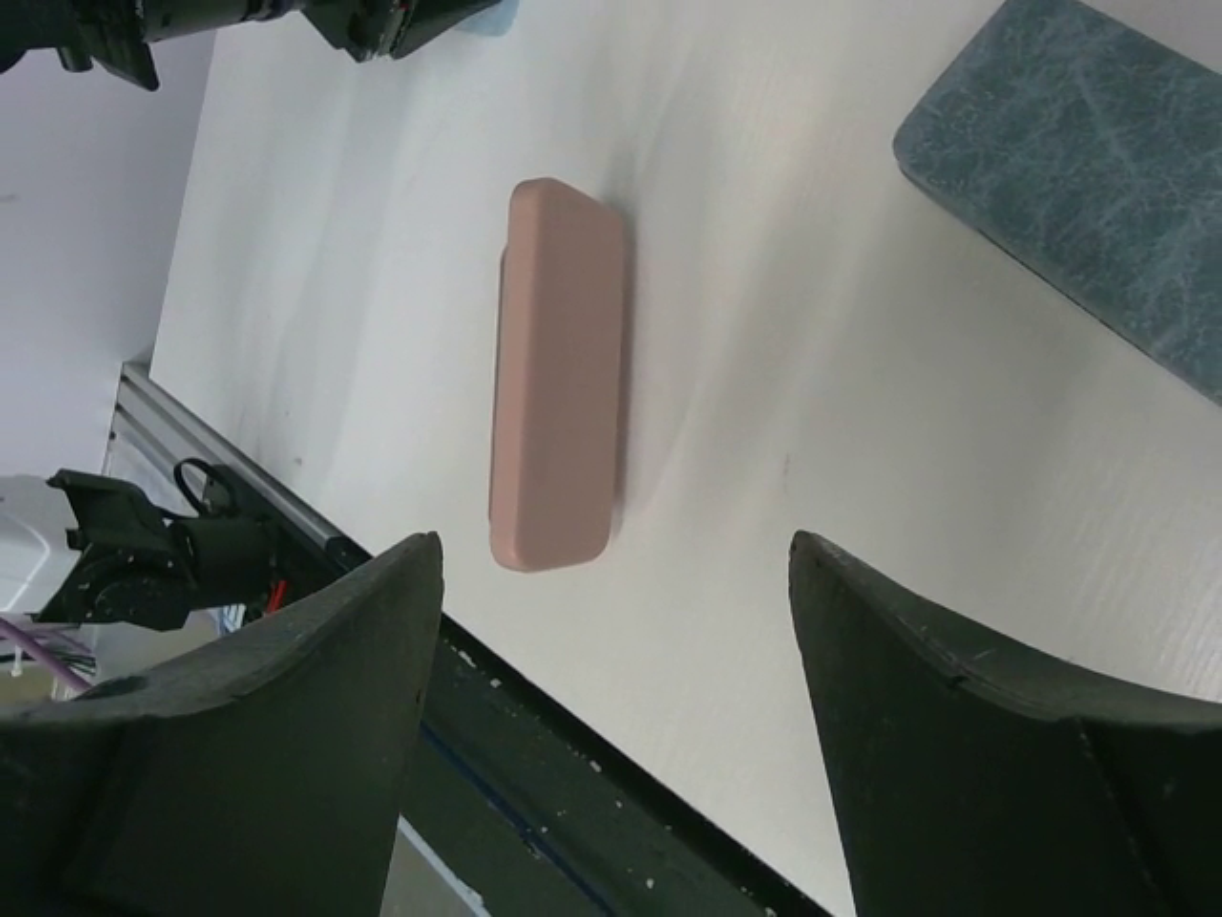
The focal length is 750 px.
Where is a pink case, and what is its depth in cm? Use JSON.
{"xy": [562, 272], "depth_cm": 30.9}
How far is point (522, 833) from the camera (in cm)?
40.1
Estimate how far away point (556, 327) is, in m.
0.307
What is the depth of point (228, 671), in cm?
8.1
